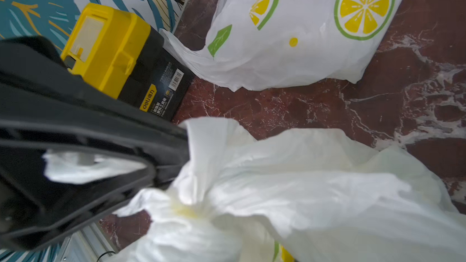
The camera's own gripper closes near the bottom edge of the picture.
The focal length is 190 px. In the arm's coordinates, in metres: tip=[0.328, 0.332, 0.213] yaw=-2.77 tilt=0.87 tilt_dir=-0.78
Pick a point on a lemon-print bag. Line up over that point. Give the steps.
Lemon-print bag: at (288, 36)
Going straight down, the gripper lands at: (308, 229)
Offset right in the picture ≈ 0.010 m (measured parallel to the ground, though from here the point appears left of the landing spot)
Offset up in the picture ≈ 0.230 m
Picture right, in the arm's axes = (cos(yaw), sin(yaw)) = (cos(-2.77), sin(-2.77)) = (-0.932, -0.363)
Picture up, in the arm's axes = (-sin(yaw), cos(yaw)) = (0.363, -0.932)
Move = offset right × picture right + offset up × picture up = 0.010 × (-0.932, -0.363) + 0.230 × (0.363, -0.932) = (0.074, -0.218) m
New position = tip + move = (0.328, 0.332) + (0.074, -0.218) = (0.402, 0.114) m
Length of the move = √(0.074² + (-0.218)²) = 0.230 m
Lined up to begin with (within 0.02 m)? 0.230 ≥ 0.02, so no
